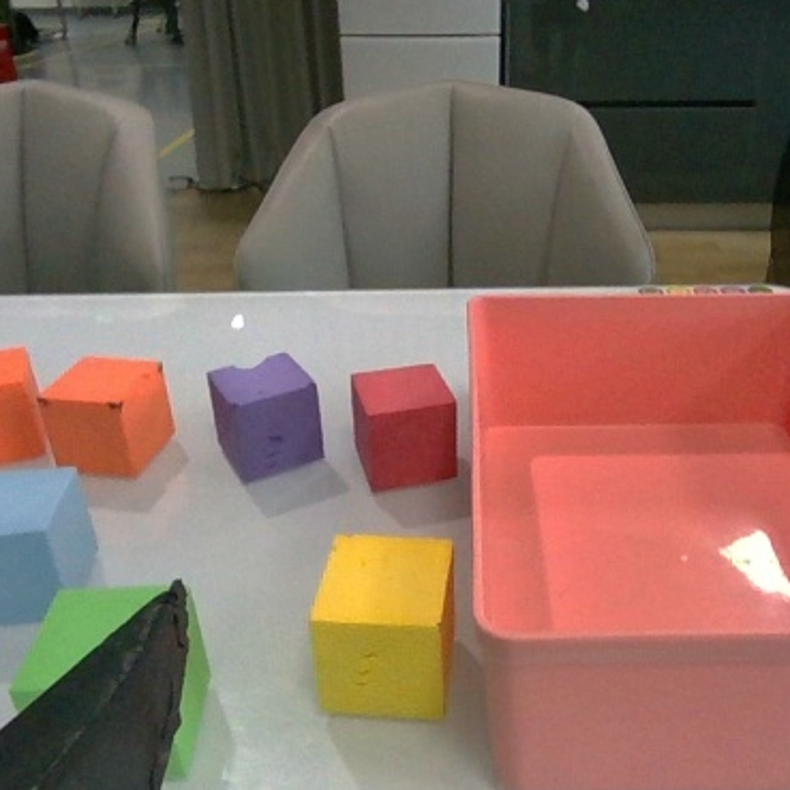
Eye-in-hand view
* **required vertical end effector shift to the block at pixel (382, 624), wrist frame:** 201 mm down
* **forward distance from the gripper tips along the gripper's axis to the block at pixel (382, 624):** 204 mm
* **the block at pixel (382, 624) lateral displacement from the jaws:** 34 mm left
